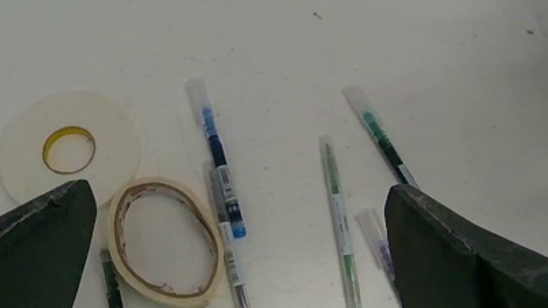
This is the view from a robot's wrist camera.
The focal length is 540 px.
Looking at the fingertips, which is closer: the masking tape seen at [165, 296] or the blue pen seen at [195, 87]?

masking tape

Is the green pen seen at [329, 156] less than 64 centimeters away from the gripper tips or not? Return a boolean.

True

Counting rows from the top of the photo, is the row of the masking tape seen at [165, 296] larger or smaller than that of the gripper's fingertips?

Larger

